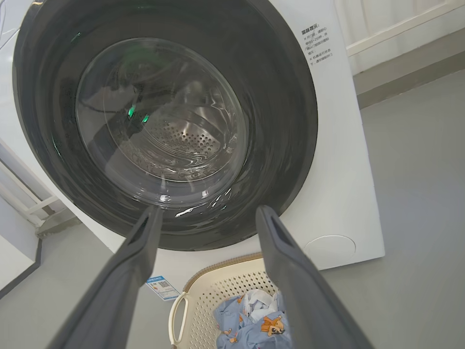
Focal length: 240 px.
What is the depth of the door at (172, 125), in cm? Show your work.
True size ≈ 44.8 cm
Edges: (22, 125), (317, 125)
Size in the image = 317 - 22 = 295 px
Depth = focal length * true size / size in the image = 240 * 44.8 / 295 = 36.4 cm
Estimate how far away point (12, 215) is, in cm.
120.7
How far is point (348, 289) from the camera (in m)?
0.476
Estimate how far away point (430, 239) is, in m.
0.471
